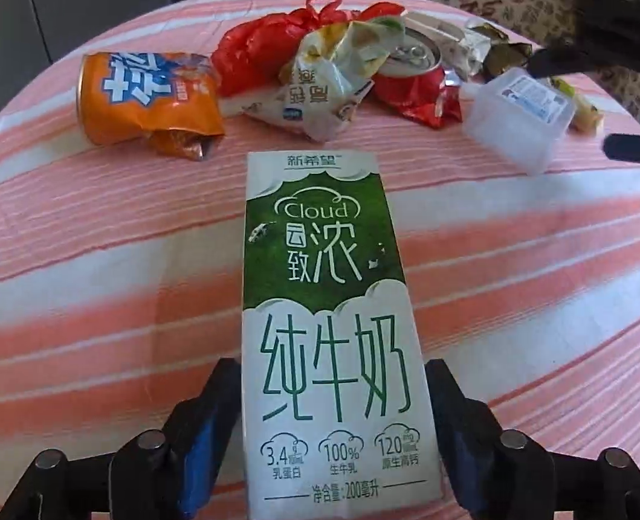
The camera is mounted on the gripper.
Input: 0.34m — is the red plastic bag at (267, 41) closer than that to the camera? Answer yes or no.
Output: Yes
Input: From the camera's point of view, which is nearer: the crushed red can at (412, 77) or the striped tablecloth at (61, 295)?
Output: The striped tablecloth
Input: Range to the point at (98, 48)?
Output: About 0.270m
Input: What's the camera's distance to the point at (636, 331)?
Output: About 0.127m
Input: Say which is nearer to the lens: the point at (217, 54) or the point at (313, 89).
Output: The point at (313, 89)
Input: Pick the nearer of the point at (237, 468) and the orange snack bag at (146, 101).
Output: The point at (237, 468)
